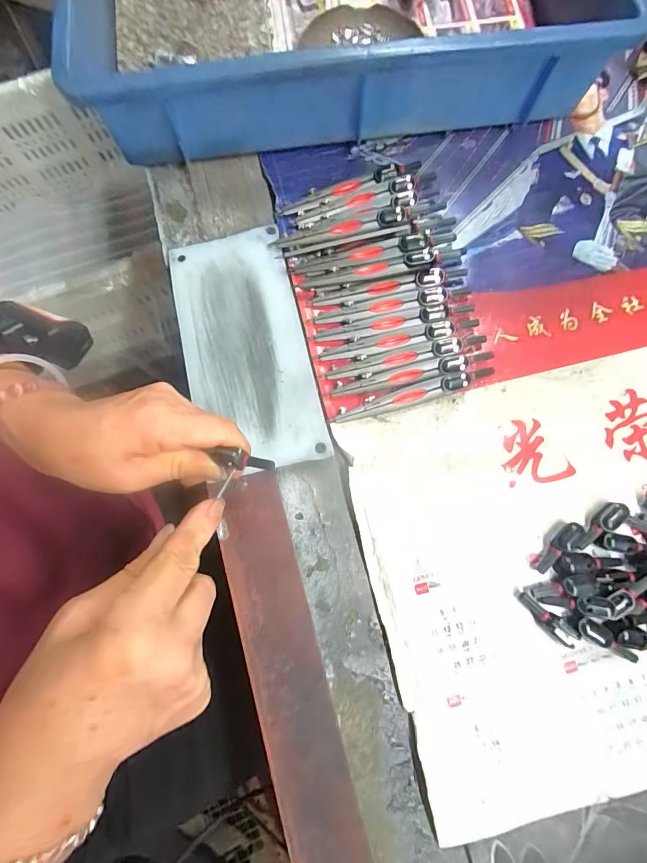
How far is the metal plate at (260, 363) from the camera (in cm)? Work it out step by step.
Opposite edges: (221, 239), (279, 468)
Actual span across the line of sight ≈ 18.4 cm
Apparent span = sqrt((279 - 221)^2 + (468 - 239)^2) = 236 px
Focal length ≈ 400 px
Distance from the camera = focal length * actual span / apparent span = 400 * 18.4 / 236 = 31.2 cm
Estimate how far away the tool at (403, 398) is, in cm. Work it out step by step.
Opposite edges: (333, 417), (494, 371)
Actual span across the line of sight ≈ 12.6 cm
Apparent span = sqrt((494 - 333)^2 + (417 - 371)^2) = 167 px
Distance from the camera = focal length * actual span / apparent span = 400 * 12.6 / 167 = 30.2 cm
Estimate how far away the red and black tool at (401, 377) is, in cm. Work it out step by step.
Opposite edges: (329, 395), (492, 353)
Actual span across the line of sight ≈ 12.8 cm
Apparent span = sqrt((492 - 329)^2 + (395 - 353)^2) = 168 px
Distance from the camera = focal length * actual span / apparent span = 400 * 12.8 / 168 = 30.5 cm
